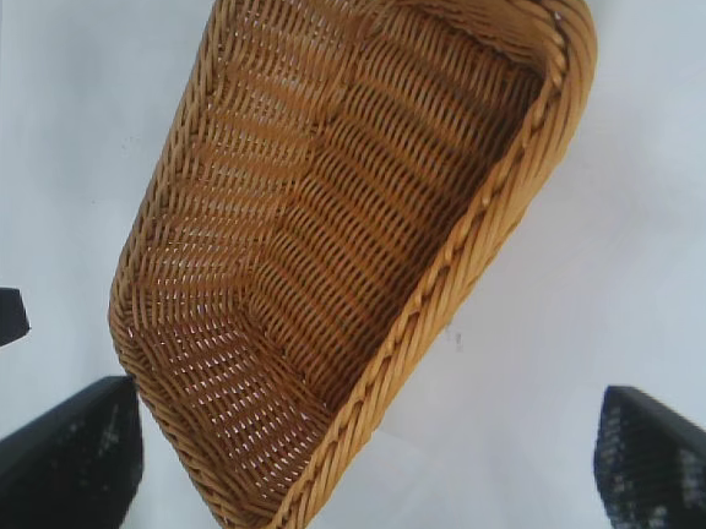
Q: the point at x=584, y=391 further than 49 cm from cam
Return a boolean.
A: false
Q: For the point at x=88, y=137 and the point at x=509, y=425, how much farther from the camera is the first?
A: Depth difference is 24.9 cm.
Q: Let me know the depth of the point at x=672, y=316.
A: 25.1 cm from the camera.
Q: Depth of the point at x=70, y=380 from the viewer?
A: Approximately 59.3 cm.
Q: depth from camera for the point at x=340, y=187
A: Maybe 35.6 cm.
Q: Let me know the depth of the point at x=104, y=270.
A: 54.4 cm from the camera.
